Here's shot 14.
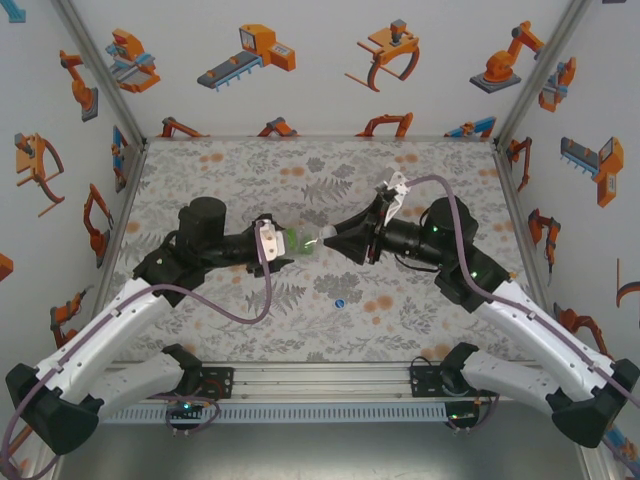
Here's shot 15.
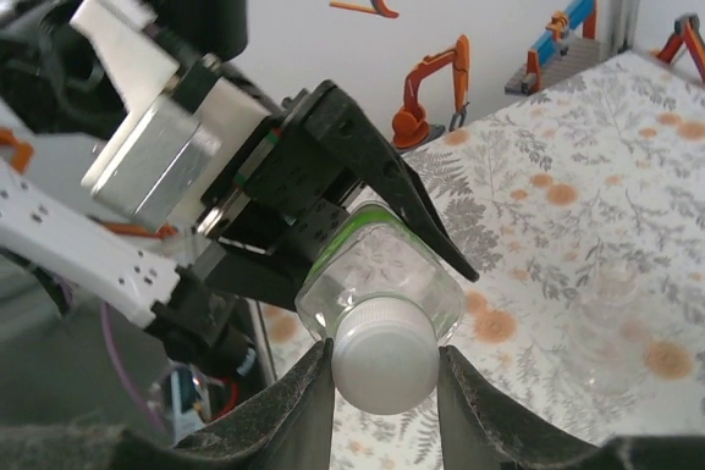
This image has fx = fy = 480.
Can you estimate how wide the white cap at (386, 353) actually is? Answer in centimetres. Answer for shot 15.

3.0 cm

